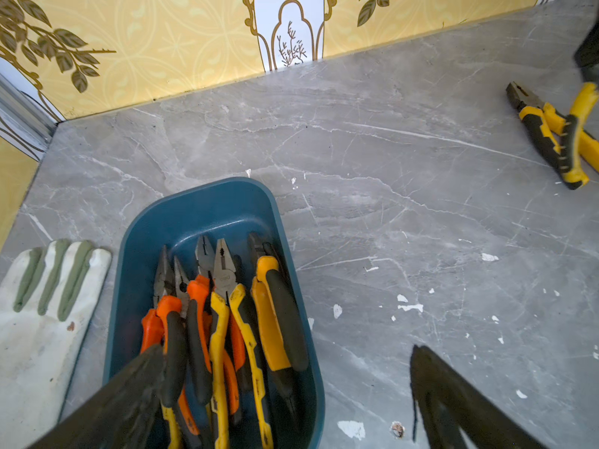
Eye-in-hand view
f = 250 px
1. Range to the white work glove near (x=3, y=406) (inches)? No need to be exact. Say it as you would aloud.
Ten inches
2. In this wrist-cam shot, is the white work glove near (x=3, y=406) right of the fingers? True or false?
False
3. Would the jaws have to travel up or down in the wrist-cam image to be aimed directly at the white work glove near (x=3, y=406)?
Down
